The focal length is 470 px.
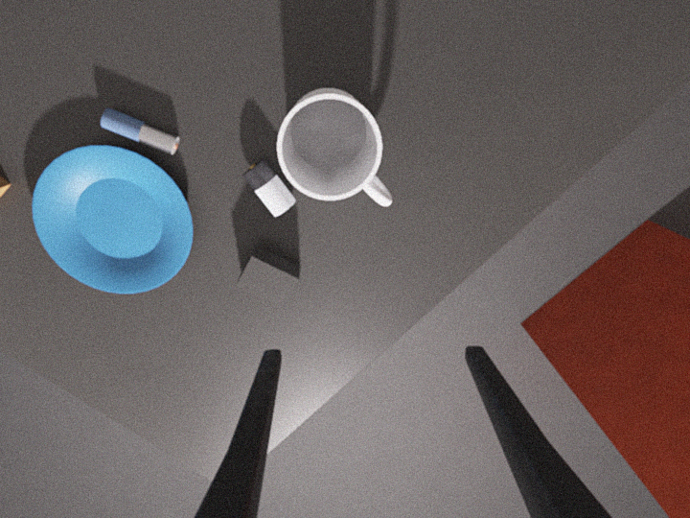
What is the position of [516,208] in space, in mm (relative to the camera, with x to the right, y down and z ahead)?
(178, -52, 486)

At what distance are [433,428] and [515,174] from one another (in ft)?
4.78

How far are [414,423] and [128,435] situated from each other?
1.03m

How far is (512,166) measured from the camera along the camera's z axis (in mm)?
469

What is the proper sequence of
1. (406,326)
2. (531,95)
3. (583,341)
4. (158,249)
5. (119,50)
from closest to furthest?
1. (119,50)
2. (531,95)
3. (158,249)
4. (406,326)
5. (583,341)

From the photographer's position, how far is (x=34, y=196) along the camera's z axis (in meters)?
0.44

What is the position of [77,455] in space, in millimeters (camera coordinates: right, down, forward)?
(-978, 716, 1709)

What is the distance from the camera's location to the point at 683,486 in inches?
35.89

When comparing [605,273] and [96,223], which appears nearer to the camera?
[96,223]

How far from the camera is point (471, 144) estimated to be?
459mm

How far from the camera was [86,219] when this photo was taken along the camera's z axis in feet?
1.53

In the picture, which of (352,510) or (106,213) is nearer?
(106,213)

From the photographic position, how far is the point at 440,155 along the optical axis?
46.2 centimetres

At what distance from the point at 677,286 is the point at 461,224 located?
1.04m

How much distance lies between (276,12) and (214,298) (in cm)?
29.0

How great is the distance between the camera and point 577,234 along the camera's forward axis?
1.47m

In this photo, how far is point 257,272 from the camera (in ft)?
1.53

